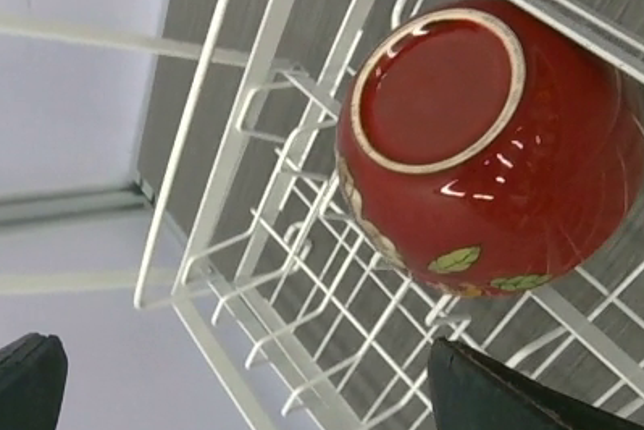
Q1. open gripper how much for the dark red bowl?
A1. 4.1 inches

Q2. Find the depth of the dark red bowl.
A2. 7.7 inches

